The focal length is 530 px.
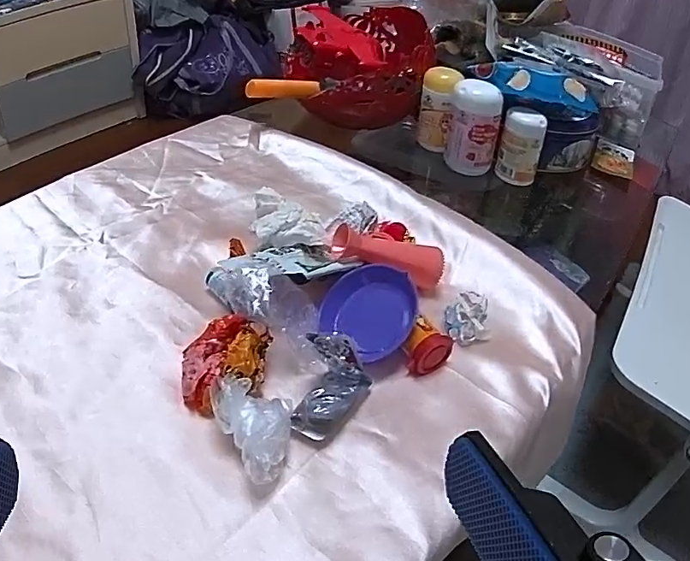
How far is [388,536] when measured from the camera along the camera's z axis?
27.3 cm

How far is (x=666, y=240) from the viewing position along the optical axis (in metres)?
0.791

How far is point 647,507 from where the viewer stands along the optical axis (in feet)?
2.003

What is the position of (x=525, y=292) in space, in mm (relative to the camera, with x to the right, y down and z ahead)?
(155, 9, 431)

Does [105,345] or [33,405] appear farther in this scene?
[105,345]

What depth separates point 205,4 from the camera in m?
1.598

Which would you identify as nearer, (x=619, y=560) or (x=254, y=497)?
(x=619, y=560)

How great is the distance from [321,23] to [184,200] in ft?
1.139

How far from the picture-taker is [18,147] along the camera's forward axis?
4.385 ft

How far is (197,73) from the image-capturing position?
154.4 cm

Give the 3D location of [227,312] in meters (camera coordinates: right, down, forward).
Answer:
(-0.090, 0.025, 0.397)

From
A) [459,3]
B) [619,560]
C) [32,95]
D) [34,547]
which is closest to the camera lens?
[619,560]

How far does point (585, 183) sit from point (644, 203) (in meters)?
0.093

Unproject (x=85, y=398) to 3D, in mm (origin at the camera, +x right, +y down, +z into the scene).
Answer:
(-172, 81, 317)

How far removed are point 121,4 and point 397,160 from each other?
1.240 meters

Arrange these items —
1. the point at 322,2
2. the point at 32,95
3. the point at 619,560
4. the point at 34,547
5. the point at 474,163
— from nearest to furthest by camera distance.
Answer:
the point at 619,560
the point at 34,547
the point at 474,163
the point at 32,95
the point at 322,2

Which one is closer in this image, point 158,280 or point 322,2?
point 158,280

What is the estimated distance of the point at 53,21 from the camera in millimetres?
1216

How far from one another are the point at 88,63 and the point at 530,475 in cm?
156.7

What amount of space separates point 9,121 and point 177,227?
121.5 centimetres

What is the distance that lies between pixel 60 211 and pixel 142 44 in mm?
1281

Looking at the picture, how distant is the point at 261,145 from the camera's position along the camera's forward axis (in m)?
0.599

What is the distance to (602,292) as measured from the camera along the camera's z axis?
471 mm
